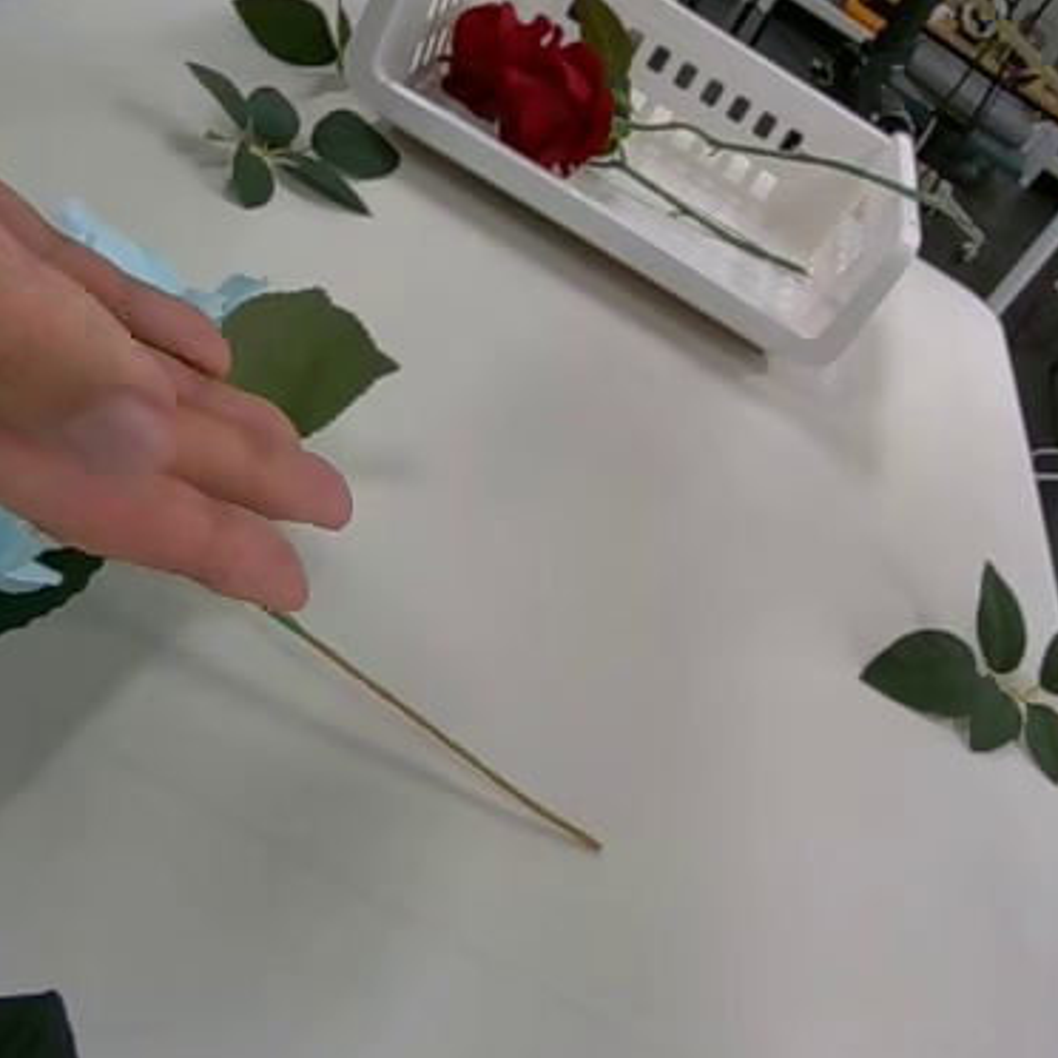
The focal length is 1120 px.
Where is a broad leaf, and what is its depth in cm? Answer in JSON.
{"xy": [294, 29], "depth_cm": 73.1}
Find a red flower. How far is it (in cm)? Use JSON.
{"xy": [556, 106], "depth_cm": 75.6}
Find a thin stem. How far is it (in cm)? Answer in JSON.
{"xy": [536, 806], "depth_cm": 39.2}
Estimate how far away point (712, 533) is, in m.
0.571
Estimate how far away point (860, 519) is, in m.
0.655
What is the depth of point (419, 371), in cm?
55.2
